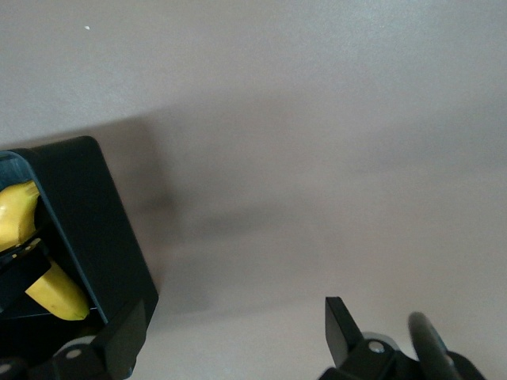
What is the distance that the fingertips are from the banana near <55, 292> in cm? 26.0 cm
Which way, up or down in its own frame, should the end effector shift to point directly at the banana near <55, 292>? down
